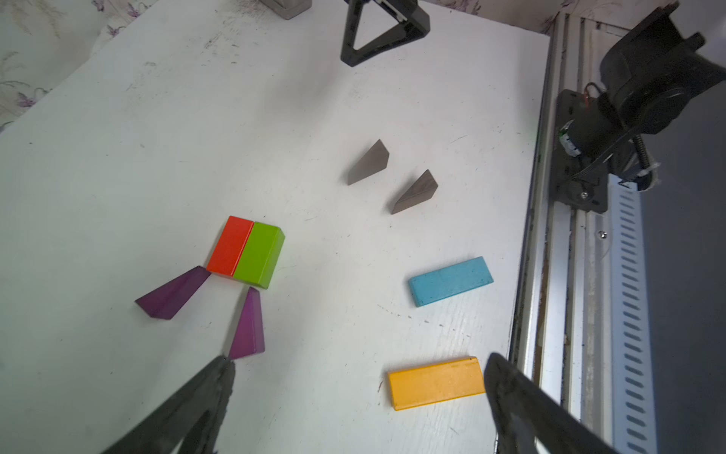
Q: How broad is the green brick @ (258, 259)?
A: about 3.6 cm
